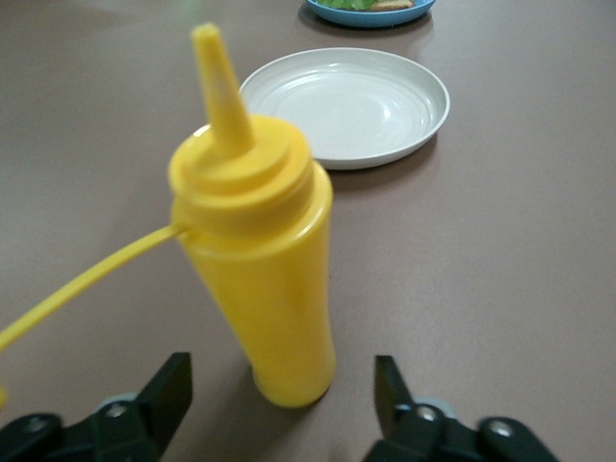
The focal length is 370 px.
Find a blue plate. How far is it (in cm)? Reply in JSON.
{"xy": [341, 16], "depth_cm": 49.5}
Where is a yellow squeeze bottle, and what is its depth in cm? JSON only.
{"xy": [253, 201], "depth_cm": 9.3}
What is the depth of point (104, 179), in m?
0.32
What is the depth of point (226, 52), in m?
0.47
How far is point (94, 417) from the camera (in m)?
0.11
